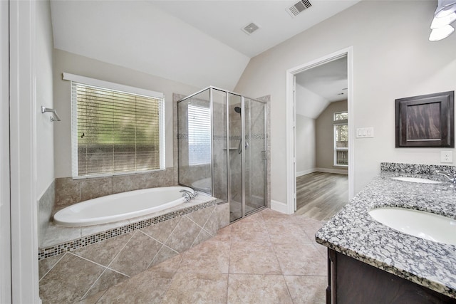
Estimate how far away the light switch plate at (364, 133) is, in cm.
186.2
